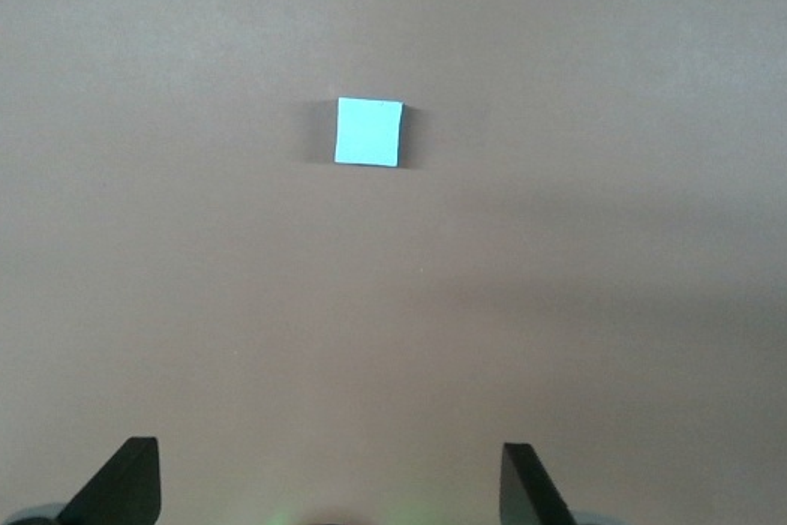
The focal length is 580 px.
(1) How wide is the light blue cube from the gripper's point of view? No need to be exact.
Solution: I'd put it at 0.06 m.
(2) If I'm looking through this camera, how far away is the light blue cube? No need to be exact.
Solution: The depth is 0.54 m.
